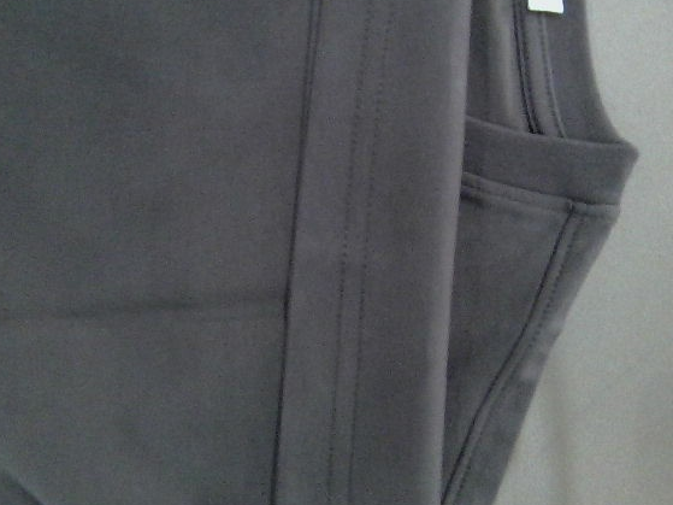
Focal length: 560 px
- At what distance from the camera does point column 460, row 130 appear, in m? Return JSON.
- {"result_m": 0.166}
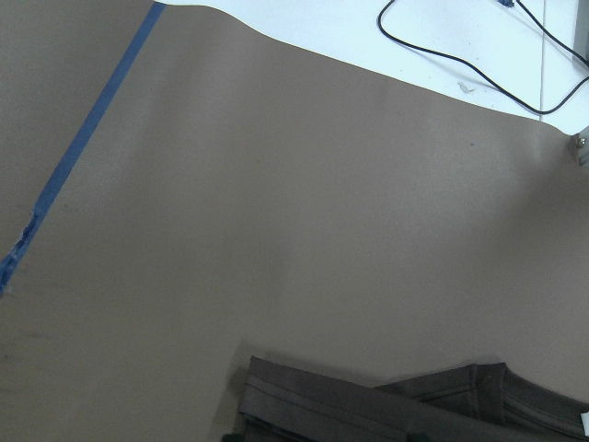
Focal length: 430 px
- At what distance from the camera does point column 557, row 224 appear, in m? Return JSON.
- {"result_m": 0.331}
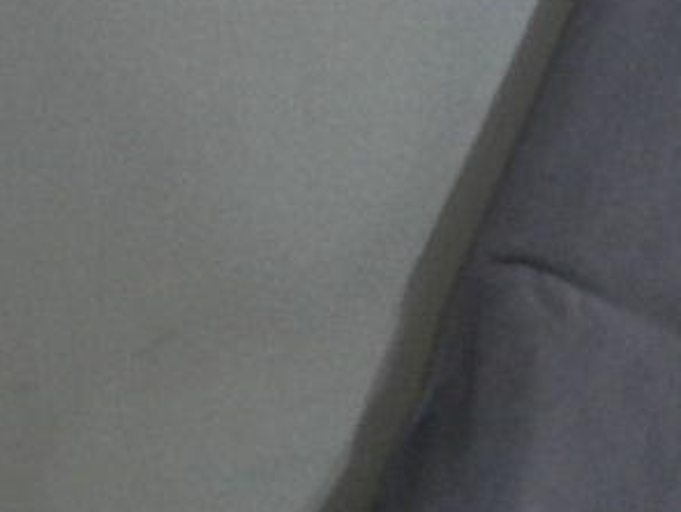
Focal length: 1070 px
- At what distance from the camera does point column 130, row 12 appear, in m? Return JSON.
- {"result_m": 0.165}
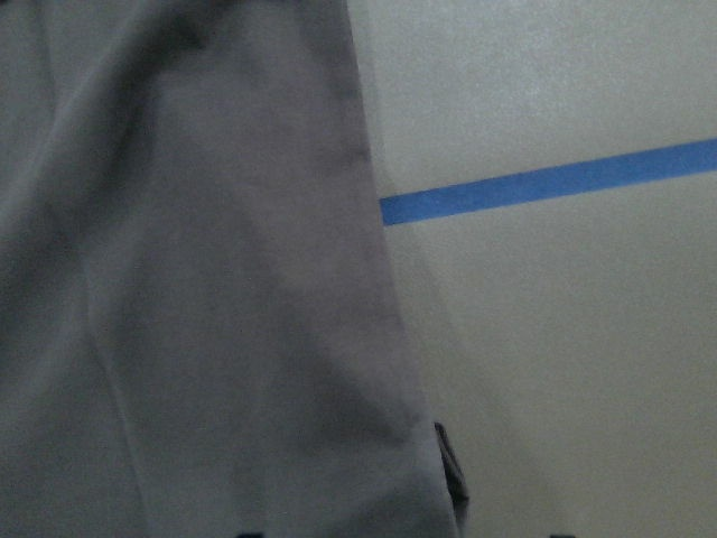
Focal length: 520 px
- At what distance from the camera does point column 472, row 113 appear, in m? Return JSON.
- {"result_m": 0.180}
